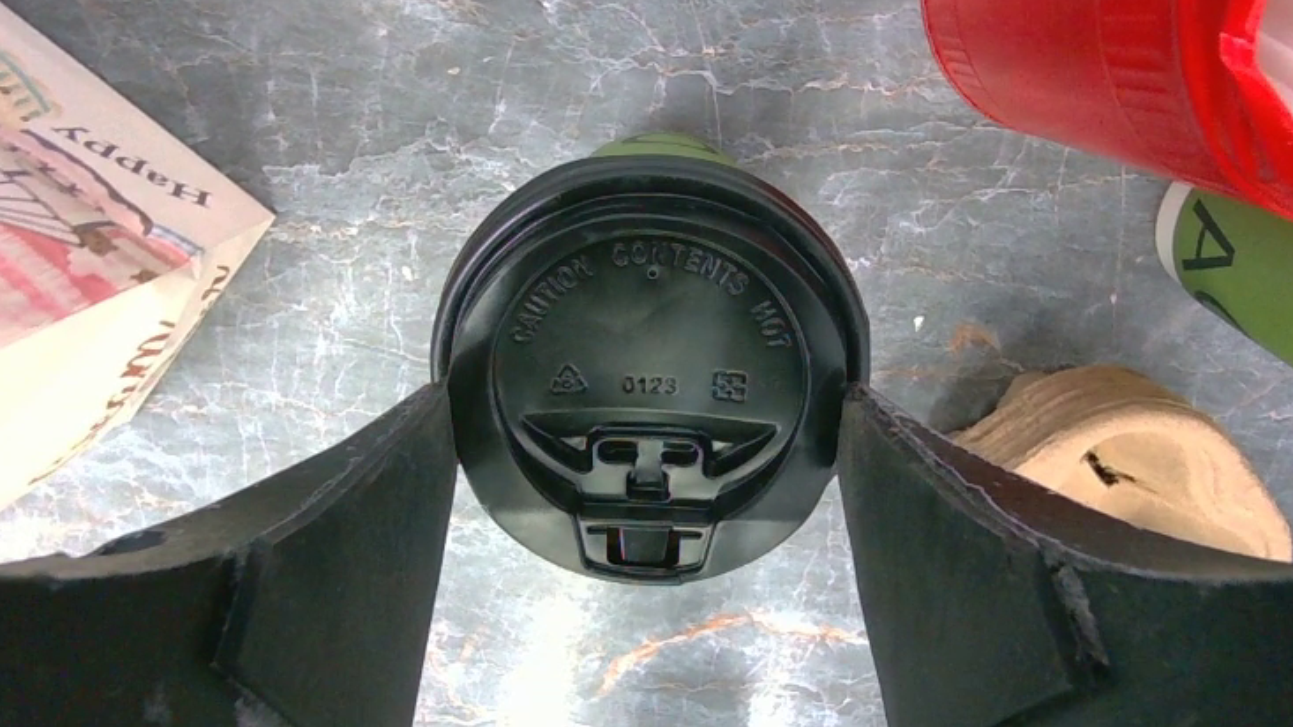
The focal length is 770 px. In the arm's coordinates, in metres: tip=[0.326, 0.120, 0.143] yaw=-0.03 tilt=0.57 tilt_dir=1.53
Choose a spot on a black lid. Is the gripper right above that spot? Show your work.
Black lid: at (651, 344)
Where the gripper would land: (647, 399)
Offset right in the picture ~ 0.001 m
Offset up in the picture ~ 0.014 m
Picture right, in the arm's axes = (cos(yaw), sin(yaw)) = (cos(-0.03), sin(-0.03)) = (1.000, -0.030)
Picture up, in the arm's axes = (-sin(yaw), cos(yaw)) = (0.030, 1.000)
Move = offset right * picture right + offset up * picture up = 0.001 * (1.000, -0.030) + 0.014 * (0.030, 1.000) = (0.001, 0.014) m
Target = tip + move = (0.326, 0.120) + (0.001, 0.014) = (0.327, 0.134) m
Distance to move = sqrt(0.001**2 + 0.014**2) = 0.014 m
Lined up (within 0.02 m)? 0.014 < 0.02, so yes
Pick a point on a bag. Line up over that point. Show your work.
Bag: at (85, 232)
Where the gripper would land: (647, 399)
Offset right in the picture ~ -0.148 m
Offset up in the picture ~ 0.022 m
Picture right, in the arm's axes = (cos(yaw), sin(yaw)) = (cos(-0.03), sin(-0.03)) = (1.000, -0.030)
Picture up, in the arm's axes = (-sin(yaw), cos(yaw)) = (0.030, 1.000)
Move = offset right * picture right + offset up * picture up = -0.148 * (1.000, -0.030) + 0.022 * (0.030, 1.000) = (-0.147, 0.026) m
Target = tip + move = (0.326, 0.120) + (-0.147, 0.026) = (0.179, 0.146) m
Distance to move = sqrt((-0.147)**2 + 0.026**2) = 0.149 m
Lined up before moving (within 0.02 m)? 0.149 >= 0.02, so no
